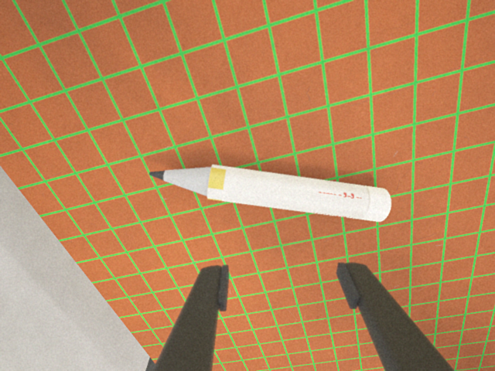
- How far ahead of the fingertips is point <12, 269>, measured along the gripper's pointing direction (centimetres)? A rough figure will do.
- 11 cm
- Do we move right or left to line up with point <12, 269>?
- left
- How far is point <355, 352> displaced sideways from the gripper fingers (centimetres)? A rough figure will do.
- 8 cm right
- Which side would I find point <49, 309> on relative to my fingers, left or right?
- left
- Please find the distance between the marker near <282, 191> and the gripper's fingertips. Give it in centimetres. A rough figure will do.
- 5 cm
